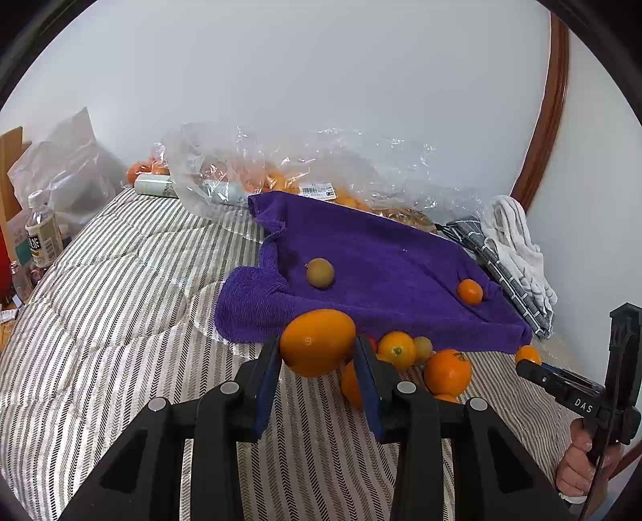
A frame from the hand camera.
The distance of the large orange fruit near (313, 344) from the striped bedcover near (116, 330) is about 6 inches.
The purple towel appears at a camera distance of 12 inches.
From where the picture was taken, the large orange fruit near (313, 344) is about 4 inches away.
